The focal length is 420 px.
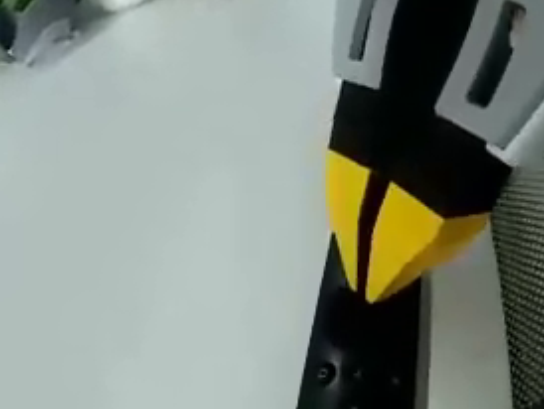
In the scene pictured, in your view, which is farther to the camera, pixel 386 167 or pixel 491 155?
pixel 386 167

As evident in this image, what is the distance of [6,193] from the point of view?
26.6cm

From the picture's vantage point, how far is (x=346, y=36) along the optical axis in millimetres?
122

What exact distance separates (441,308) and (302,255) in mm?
64

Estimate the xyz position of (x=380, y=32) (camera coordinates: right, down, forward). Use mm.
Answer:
(29, -51, 112)

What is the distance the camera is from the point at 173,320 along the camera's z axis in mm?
168

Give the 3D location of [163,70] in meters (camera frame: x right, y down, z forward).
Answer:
(-0.100, -0.121, 0.356)

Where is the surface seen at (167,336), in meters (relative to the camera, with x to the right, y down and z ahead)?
(-0.044, 0.053, 0.163)

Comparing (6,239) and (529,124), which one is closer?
(529,124)

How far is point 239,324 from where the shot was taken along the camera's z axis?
162 millimetres

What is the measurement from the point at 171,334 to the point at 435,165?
0.121 metres

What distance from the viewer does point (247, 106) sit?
0.927 ft

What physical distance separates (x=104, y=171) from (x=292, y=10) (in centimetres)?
28.5

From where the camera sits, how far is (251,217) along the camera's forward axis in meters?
0.205

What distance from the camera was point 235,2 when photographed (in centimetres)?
48.4

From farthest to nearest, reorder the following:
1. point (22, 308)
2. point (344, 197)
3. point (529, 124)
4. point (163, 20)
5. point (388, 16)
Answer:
point (163, 20) → point (22, 308) → point (344, 197) → point (388, 16) → point (529, 124)

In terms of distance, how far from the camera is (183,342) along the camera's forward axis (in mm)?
160

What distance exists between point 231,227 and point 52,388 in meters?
0.113

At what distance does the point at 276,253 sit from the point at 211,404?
2.86 inches

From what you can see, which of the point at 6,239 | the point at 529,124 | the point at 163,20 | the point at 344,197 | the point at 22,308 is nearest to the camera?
the point at 529,124

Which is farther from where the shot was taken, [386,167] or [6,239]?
[6,239]

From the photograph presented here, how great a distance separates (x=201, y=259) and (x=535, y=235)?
153 mm

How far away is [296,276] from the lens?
0.574ft
